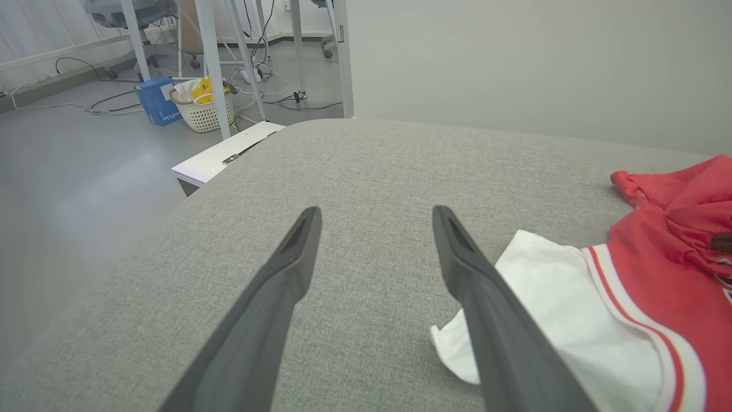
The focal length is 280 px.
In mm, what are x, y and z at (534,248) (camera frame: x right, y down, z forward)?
(125, 38, 203)

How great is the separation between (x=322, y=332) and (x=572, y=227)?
0.711 ft

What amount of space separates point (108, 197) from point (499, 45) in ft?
4.346

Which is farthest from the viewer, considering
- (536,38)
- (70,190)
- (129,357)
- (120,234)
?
(70,190)

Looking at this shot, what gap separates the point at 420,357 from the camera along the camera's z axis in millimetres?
165

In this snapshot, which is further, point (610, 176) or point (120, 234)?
point (120, 234)

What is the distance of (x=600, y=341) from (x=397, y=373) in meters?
0.122

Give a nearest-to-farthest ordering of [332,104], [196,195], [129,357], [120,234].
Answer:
[129,357], [196,195], [120,234], [332,104]

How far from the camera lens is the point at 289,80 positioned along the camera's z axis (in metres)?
1.930

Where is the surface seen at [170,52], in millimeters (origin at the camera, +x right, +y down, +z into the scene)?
(-1756, -1289, 2450)

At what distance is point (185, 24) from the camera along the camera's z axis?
2183 millimetres

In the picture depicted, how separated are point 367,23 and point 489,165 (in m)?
0.463

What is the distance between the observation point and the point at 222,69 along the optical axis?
231.0cm

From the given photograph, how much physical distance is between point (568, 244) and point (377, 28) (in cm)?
56.6

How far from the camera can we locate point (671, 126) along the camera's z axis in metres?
0.500

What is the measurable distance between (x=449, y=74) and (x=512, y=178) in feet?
1.297

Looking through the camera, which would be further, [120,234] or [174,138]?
[174,138]

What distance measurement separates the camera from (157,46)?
252.4 centimetres

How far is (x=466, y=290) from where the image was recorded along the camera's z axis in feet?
0.249

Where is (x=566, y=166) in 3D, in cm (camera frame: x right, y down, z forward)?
(22.3, -3.3, 30.5)

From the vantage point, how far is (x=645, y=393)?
0.438 feet

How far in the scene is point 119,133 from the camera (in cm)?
144.0

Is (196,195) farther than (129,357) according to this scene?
Yes
